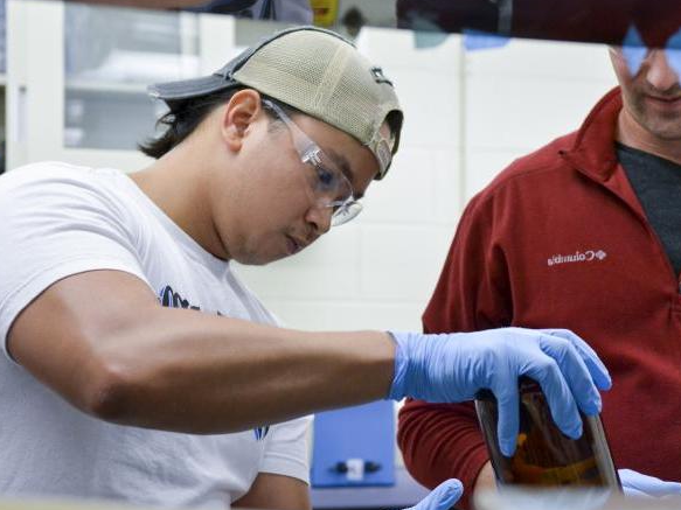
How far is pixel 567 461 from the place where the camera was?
1.11 metres

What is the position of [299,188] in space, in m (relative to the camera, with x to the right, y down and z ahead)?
(-0.06, -0.10, 1.48)

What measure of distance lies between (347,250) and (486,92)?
0.77m

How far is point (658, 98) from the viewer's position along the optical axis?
1.65 m

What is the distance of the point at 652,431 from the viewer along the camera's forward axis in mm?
1592

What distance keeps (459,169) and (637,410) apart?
208 cm

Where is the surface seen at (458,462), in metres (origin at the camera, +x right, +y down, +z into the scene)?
(0.19, 0.33, 1.63)

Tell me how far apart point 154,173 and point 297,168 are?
0.23 meters

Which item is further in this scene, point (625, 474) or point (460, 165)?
point (460, 165)

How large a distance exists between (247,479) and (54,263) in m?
0.57

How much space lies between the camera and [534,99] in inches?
145

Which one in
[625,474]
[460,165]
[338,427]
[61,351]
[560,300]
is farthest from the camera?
[460,165]

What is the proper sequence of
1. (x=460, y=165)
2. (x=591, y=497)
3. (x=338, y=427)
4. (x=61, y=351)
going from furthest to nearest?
(x=460, y=165) → (x=338, y=427) → (x=61, y=351) → (x=591, y=497)

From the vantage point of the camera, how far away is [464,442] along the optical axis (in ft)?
5.40

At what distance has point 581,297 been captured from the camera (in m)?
1.69

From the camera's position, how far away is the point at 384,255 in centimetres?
353

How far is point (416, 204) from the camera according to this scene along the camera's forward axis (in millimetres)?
3560

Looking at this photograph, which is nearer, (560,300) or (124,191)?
(124,191)

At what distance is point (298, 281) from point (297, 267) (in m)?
0.05

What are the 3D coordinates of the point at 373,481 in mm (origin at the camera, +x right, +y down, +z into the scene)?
(93, 645, 2884)

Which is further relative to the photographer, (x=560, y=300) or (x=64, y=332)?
(x=560, y=300)

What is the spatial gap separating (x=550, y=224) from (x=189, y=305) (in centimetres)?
67

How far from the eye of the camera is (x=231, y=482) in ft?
4.69
